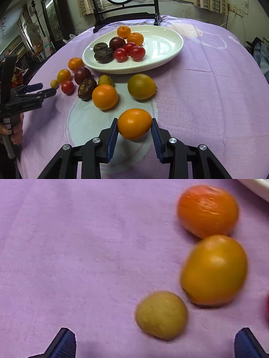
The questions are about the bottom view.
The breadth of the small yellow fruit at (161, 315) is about 3 centimetres.
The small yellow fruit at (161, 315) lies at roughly 12 centimetres from the camera.
